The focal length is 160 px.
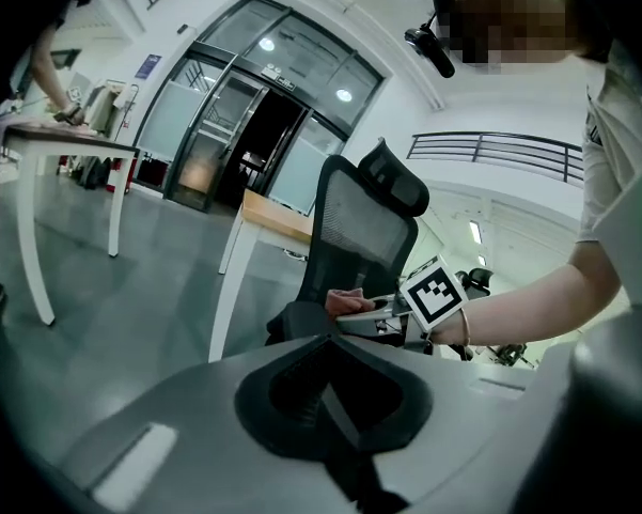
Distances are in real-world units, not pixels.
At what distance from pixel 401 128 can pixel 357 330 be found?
4186 millimetres

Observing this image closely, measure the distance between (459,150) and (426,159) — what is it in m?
0.663

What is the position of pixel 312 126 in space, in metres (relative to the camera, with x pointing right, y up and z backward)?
(-0.178, 2.390, -2.505)

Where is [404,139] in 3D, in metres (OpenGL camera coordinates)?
(1.814, 2.623, -2.869)

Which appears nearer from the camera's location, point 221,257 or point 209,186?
point 221,257

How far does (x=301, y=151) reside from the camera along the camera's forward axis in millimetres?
2637

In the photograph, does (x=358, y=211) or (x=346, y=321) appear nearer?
(x=346, y=321)

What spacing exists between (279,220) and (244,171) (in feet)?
9.014

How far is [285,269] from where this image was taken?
6.713 ft

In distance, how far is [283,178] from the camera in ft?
8.954

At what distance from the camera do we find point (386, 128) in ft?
8.712

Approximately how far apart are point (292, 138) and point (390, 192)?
277.5cm

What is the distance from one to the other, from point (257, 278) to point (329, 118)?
3024mm

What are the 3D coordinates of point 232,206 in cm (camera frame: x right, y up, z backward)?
(-160.0, 90.5, -266.8)

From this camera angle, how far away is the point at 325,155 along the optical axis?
9.292 ft

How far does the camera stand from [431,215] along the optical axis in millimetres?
4128

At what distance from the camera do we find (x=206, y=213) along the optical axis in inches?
94.52

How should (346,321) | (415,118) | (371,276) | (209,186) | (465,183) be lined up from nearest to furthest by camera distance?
(346,321), (371,276), (465,183), (209,186), (415,118)

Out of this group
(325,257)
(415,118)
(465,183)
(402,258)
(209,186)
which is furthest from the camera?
(415,118)

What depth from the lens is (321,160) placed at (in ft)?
9.333

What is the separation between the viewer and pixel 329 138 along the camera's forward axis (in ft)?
8.916

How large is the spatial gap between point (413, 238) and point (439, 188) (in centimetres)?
326.1

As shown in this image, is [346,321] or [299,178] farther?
[299,178]
